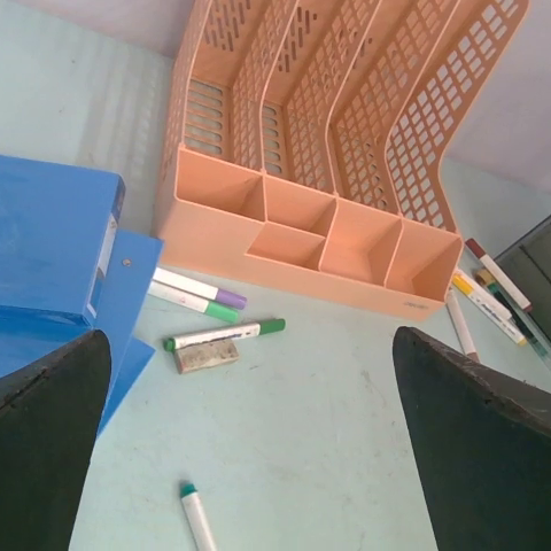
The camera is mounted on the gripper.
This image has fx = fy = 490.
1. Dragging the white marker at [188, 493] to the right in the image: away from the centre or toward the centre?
Toward the centre
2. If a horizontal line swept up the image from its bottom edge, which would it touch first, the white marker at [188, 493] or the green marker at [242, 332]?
The white marker
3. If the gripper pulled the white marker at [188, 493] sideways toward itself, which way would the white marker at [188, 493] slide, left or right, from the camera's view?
Right
